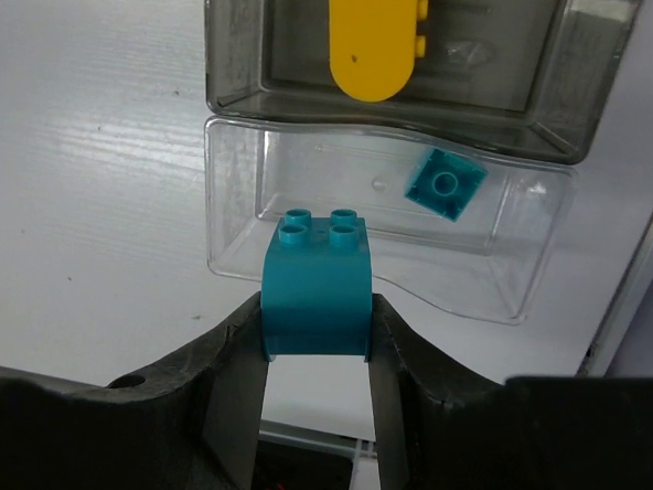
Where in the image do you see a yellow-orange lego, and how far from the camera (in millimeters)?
(370,46), 195 millimeters

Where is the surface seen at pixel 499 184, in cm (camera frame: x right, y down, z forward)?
(9.9, -3.4, 24.5)

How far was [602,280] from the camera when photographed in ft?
0.86

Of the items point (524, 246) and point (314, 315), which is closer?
point (314, 315)

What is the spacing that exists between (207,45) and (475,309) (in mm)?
176

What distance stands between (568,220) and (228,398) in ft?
0.77

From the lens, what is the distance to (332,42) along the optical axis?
7.73 inches

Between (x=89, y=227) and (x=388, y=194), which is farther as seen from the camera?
(x=89, y=227)

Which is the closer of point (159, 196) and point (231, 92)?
point (231, 92)

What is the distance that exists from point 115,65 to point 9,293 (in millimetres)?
207

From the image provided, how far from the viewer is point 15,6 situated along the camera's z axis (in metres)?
0.24

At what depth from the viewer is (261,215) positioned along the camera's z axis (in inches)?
10.90

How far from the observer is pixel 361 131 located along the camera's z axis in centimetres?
20.2

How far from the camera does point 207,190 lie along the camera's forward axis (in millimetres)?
204

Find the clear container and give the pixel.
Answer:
(237, 262)

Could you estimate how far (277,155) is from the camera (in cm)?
25.8

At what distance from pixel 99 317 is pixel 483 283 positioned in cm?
28.1

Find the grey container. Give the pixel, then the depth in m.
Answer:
[237,96], 0.209 m

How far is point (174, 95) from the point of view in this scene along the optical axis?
0.830 feet

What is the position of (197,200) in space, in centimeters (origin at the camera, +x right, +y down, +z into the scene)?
(-8.2, -2.9, 28.0)

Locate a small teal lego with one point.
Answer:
[445,185]
